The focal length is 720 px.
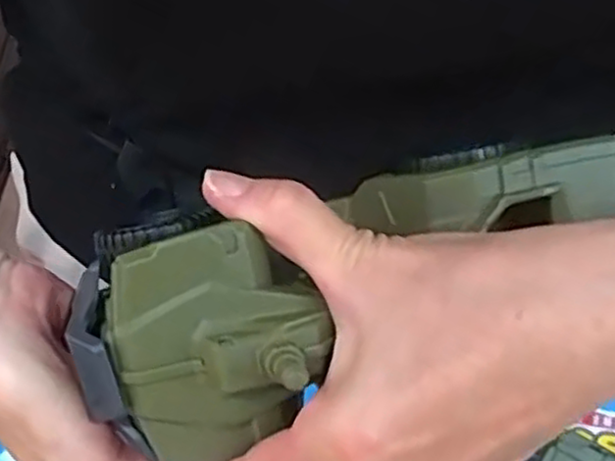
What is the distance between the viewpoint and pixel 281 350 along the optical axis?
0.204 meters

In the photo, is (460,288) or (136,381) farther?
(136,381)

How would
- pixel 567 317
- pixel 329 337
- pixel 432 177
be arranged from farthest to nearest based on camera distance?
pixel 432 177, pixel 329 337, pixel 567 317

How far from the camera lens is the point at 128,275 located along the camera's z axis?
21.3 cm

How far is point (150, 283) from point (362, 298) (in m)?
0.063

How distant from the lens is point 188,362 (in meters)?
0.216

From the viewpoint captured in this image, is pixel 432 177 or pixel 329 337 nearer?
pixel 329 337

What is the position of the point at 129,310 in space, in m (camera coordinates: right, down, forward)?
(-0.055, 0.025, 0.214)

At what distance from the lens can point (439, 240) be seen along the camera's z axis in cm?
21.4

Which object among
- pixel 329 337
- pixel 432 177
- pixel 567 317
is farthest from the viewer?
pixel 432 177

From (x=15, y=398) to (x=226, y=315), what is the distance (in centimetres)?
7.3

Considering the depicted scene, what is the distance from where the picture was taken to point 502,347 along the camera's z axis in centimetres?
19.2

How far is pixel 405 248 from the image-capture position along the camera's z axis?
0.209 m

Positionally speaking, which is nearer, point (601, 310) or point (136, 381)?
point (601, 310)

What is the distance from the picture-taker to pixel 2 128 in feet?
3.703

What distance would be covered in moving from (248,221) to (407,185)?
59 mm

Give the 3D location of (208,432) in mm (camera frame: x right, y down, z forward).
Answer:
(-32, 65, 226)

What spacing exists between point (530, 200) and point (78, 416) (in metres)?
0.157

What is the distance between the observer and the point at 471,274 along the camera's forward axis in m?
0.199

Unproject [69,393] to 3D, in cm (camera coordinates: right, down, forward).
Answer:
(-7.8, 5.4, 22.3)

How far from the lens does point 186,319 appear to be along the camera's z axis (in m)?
0.215

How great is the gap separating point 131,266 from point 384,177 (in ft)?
0.308

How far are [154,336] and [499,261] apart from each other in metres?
0.100
